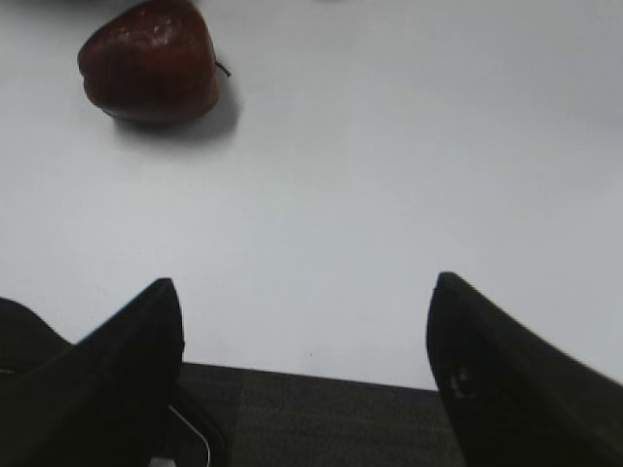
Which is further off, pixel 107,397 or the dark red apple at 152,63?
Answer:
dark red apple at 152,63
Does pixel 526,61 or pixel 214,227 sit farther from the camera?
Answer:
pixel 526,61
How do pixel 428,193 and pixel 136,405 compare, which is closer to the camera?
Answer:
pixel 136,405
